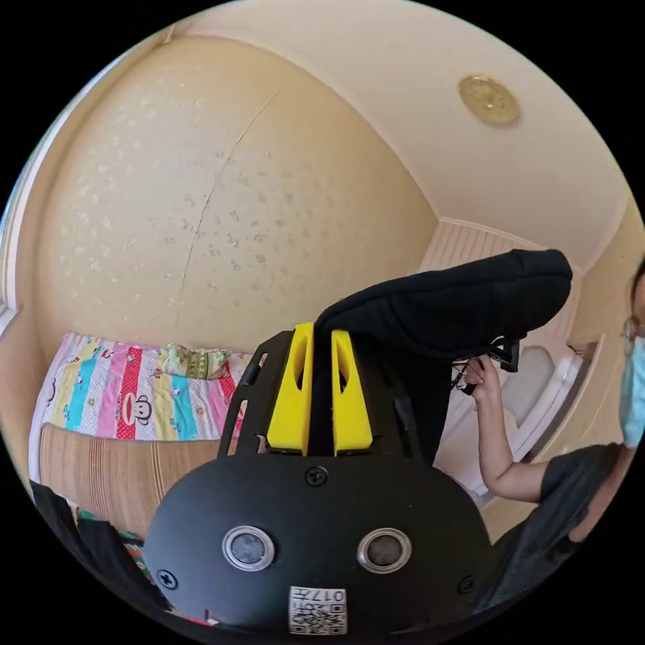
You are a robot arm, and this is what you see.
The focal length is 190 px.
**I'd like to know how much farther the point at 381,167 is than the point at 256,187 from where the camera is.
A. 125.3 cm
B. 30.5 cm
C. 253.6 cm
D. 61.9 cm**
B

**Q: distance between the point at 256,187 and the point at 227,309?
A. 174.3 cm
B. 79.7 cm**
B

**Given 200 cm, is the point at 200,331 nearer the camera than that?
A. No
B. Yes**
B

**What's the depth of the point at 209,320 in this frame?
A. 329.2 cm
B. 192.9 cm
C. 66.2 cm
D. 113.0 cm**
D

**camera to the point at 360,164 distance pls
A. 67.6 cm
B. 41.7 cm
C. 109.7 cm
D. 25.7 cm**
C

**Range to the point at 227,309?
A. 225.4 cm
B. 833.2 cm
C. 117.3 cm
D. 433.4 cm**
C

